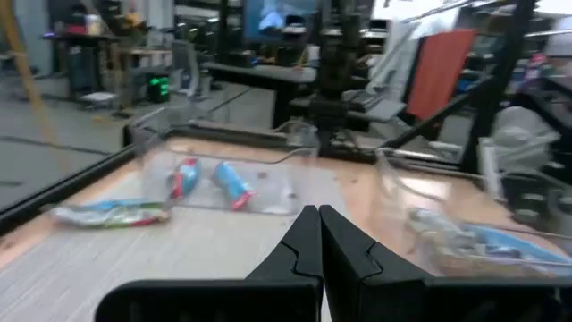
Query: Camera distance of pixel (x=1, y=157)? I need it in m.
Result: About 2.419 m.
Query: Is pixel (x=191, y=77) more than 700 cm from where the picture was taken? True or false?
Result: False.
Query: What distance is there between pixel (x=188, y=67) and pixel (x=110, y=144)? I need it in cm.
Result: The distance is about 149.7 cm.
